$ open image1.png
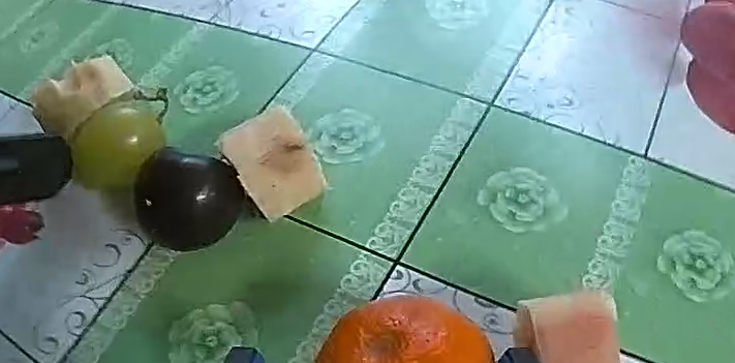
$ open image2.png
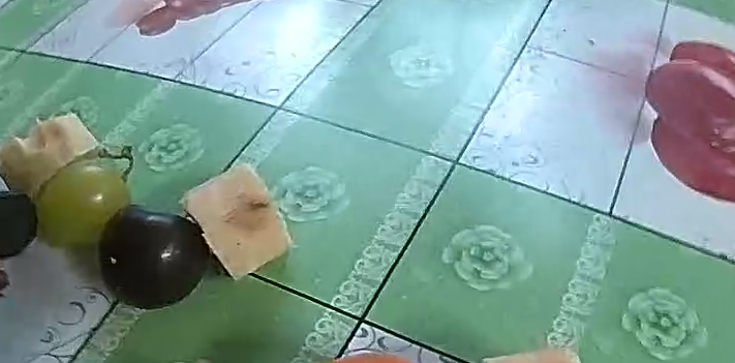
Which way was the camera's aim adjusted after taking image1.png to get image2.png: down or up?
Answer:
up
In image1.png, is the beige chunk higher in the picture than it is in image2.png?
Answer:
yes
